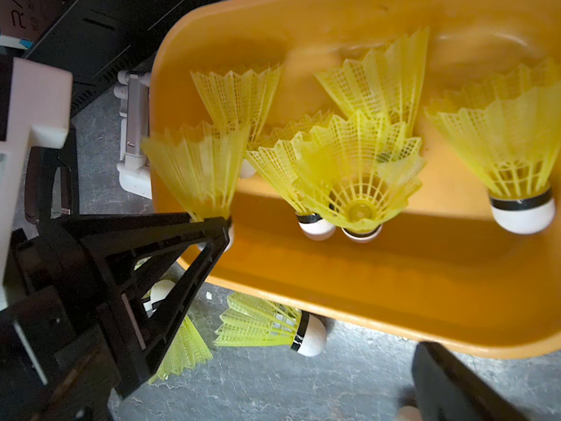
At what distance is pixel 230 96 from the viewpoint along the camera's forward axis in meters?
0.204

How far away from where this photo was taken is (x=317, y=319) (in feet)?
0.837

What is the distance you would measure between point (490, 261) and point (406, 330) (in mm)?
76

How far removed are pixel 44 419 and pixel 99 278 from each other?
0.212 ft

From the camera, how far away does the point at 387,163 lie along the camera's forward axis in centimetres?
18.9

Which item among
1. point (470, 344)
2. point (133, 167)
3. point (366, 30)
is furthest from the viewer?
point (133, 167)

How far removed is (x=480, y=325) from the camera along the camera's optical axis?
16.6 centimetres

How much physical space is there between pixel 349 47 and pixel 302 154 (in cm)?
8.2

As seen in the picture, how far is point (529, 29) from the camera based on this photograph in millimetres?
163

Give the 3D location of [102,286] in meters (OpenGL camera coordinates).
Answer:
(-0.073, -0.029, -0.129)

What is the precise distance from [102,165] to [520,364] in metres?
0.391

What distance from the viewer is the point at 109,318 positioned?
0.430 feet

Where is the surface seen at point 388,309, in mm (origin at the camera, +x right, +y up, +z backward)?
(57, -49, -181)

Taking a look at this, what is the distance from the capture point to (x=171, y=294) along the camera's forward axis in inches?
6.63

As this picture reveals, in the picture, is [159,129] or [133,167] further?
[133,167]

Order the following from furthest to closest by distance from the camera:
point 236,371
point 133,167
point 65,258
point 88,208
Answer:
1. point 88,208
2. point 236,371
3. point 133,167
4. point 65,258

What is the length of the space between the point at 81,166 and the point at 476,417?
40.2cm

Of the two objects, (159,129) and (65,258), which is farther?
(159,129)

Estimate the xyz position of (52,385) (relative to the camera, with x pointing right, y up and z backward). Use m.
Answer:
(-0.056, -0.039, -0.078)

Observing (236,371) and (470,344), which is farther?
(236,371)

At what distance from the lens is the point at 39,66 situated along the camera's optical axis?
4.60 inches

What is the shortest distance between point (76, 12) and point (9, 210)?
0.524ft

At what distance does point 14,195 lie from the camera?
11.5 cm
